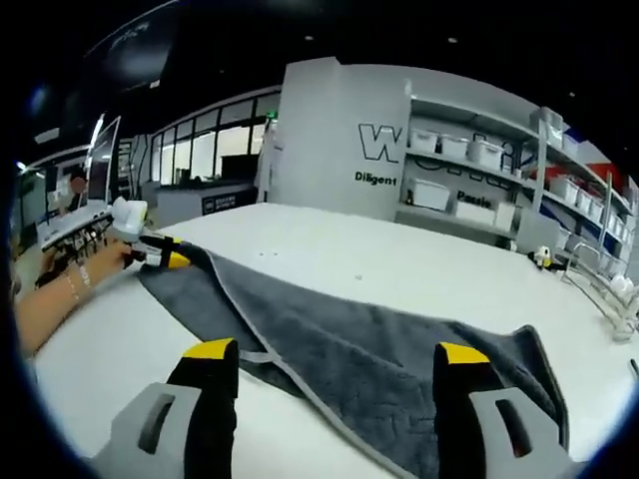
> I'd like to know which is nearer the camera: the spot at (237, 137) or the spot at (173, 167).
The spot at (237, 137)
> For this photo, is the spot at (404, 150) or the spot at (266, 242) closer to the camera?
The spot at (266, 242)
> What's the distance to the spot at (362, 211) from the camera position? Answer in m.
Roughly 2.7 meters
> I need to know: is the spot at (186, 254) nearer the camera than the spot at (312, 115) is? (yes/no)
Yes
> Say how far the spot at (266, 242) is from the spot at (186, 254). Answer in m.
Roughly 0.2 meters
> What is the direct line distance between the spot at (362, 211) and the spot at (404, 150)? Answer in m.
Roughly 1.1 meters
